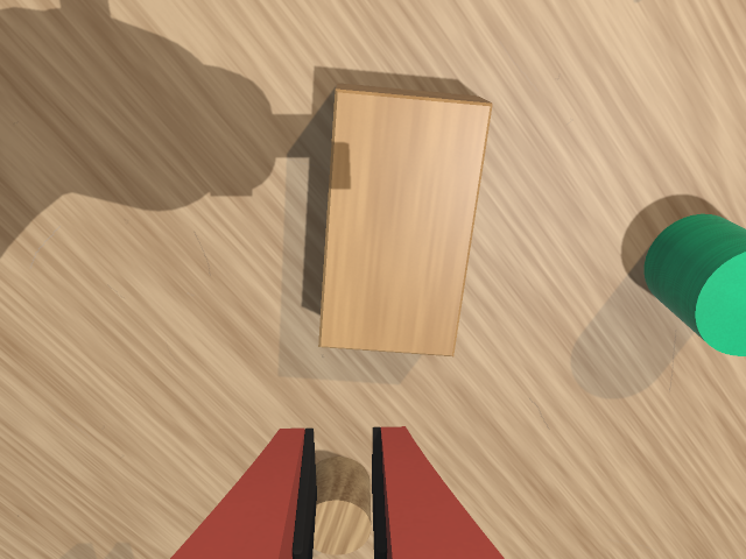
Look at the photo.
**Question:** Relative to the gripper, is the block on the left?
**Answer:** No.

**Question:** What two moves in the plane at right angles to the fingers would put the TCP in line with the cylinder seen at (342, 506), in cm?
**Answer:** Left 0.5 centimeters, down 12.5 centimeters.

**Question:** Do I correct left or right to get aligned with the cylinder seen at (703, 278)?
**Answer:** Right.

